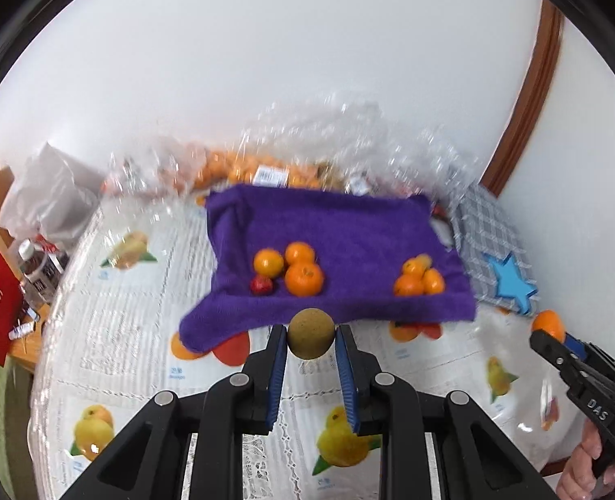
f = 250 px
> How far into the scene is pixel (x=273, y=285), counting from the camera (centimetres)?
28.5 centimetres
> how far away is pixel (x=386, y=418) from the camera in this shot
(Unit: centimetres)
6.0 centimetres
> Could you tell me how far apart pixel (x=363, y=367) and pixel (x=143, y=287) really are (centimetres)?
27.5 centimetres
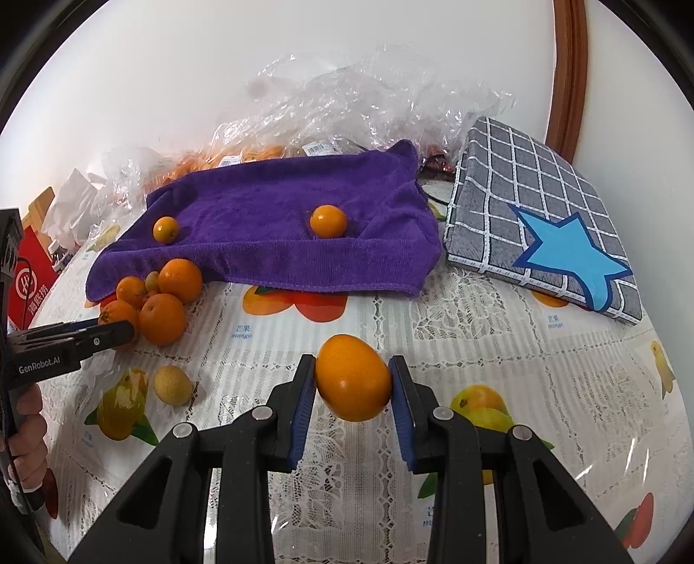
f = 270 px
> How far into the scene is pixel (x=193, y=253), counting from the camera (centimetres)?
19.6 centimetres
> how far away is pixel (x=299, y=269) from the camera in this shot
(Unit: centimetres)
19.2 centimetres
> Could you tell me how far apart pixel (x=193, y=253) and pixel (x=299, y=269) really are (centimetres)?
9.8 centimetres
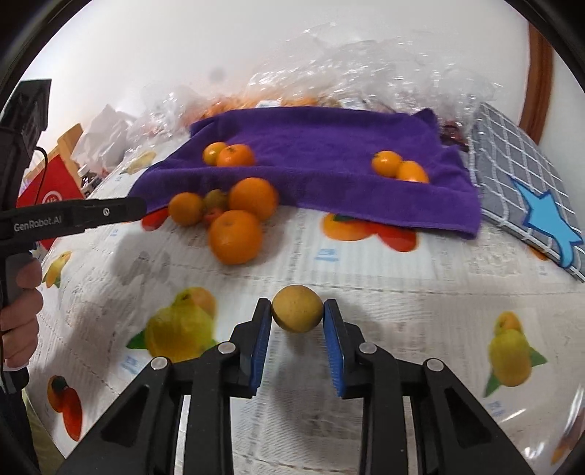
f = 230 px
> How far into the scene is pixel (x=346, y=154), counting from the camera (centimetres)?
25.6 centimetres
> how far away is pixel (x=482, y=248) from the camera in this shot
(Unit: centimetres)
15.8 centimetres
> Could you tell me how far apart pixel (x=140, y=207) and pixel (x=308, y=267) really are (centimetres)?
13.7 centimetres
